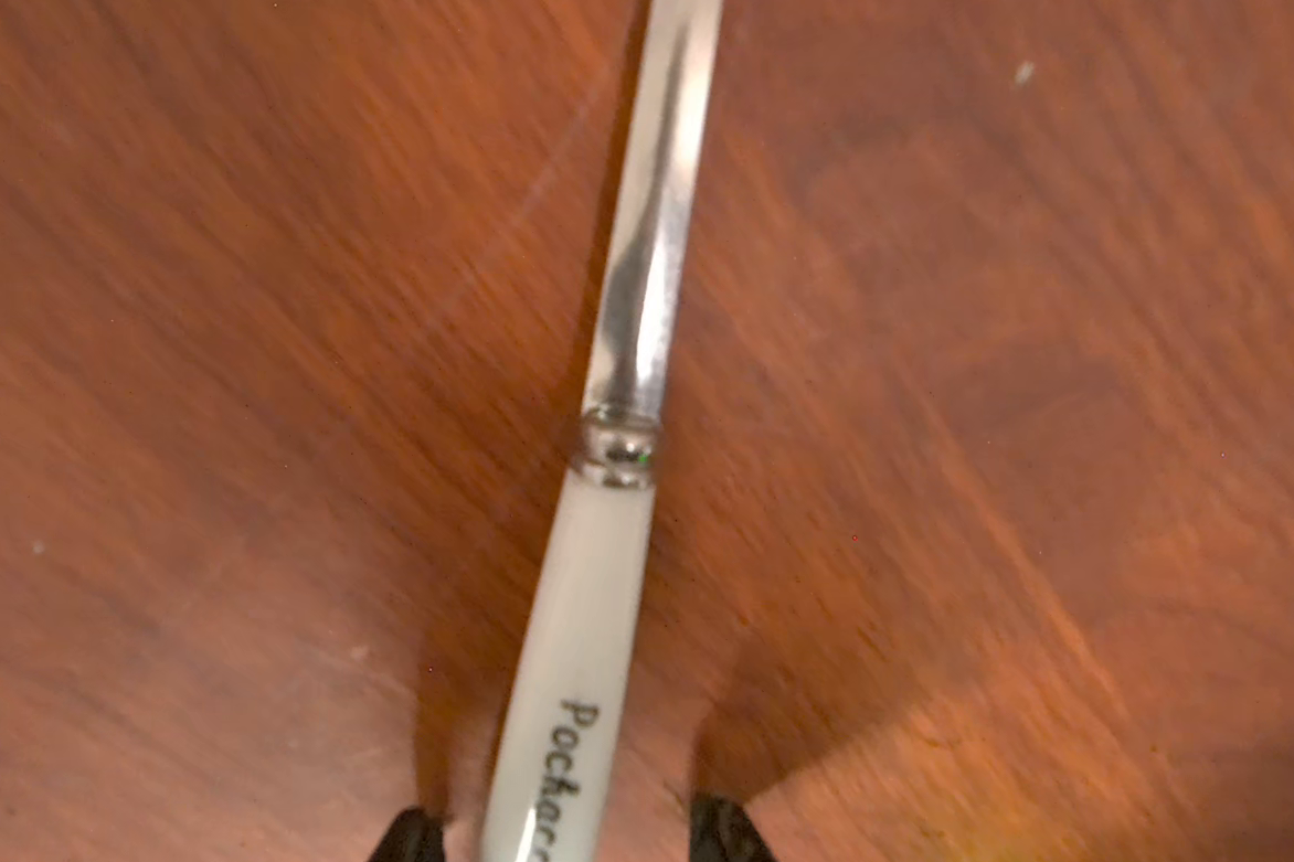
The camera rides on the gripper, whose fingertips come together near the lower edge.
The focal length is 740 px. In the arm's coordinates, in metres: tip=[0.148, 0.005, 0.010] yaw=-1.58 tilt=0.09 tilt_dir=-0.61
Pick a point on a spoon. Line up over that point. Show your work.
Spoon: at (562, 753)
Where the gripper would land: (581, 852)
Offset right in the image ≈ -0.002 m
Offset up in the image ≈ 0.022 m
Image right, in the arm's axes = (cos(yaw), sin(yaw)) = (cos(-1.58), sin(-1.58)) = (-0.009, -1.000)
Image up, in the arm's axes = (-sin(yaw), cos(yaw)) = (1.000, -0.009)
Move = offset right × image right + offset up × image up = -0.002 × (-0.009, -1.000) + 0.022 × (1.000, -0.009) = (0.022, 0.002) m
Target = tip + move = (0.148, 0.005) + (0.022, 0.002) = (0.170, 0.007) m
Distance to move = √(0.022² + 0.002²) = 0.022 m
Lined up already (within 0.02 m)? 0.022 ≥ 0.02, so no
